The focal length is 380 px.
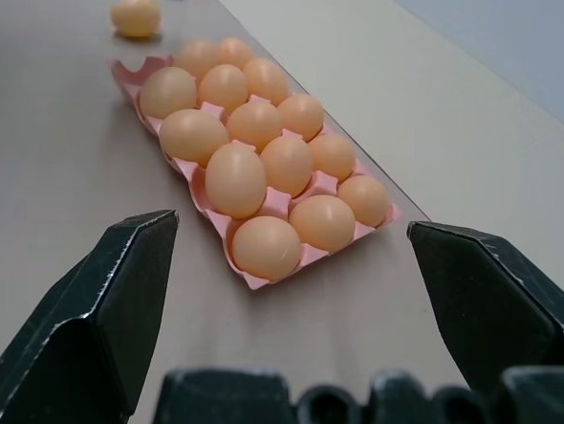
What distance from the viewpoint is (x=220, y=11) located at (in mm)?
488

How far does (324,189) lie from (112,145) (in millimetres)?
166

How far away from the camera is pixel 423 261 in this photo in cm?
9.7

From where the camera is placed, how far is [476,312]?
7.4cm

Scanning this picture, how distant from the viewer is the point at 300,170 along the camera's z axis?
0.868 feet

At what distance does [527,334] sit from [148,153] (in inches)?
11.05

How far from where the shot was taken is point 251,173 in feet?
0.775

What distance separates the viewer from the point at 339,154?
0.283 meters

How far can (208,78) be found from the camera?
30.1 centimetres

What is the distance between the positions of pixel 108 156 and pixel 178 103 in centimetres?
6.6

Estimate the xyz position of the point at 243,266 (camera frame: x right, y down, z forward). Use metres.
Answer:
(-0.022, 0.031, 0.219)

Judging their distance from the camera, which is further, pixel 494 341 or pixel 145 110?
pixel 145 110

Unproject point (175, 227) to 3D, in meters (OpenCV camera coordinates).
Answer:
(-0.029, 0.004, 0.101)

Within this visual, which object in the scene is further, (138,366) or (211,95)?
(211,95)

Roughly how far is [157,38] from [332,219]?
302 mm

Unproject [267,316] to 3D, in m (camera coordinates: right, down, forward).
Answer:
(-0.009, 0.063, 0.229)

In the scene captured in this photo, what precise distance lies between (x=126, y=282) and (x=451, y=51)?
27.53 inches

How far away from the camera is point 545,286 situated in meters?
0.063

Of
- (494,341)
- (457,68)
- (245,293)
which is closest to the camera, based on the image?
(494,341)

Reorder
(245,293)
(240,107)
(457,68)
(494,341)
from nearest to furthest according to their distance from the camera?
(494,341) < (245,293) < (240,107) < (457,68)

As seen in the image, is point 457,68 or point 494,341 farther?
point 457,68

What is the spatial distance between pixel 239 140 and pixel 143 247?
21.1 cm

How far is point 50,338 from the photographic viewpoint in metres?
0.052
